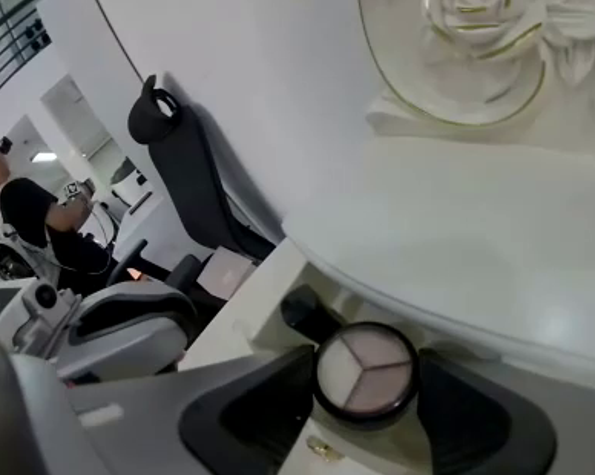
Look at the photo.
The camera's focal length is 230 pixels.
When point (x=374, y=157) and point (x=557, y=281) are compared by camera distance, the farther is point (x=374, y=157).
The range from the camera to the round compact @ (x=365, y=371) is 8.6 centimeters.
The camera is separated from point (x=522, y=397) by 3.3 centimeters.
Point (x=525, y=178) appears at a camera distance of 8.9 centimeters.
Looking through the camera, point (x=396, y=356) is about 8.5 centimeters away.
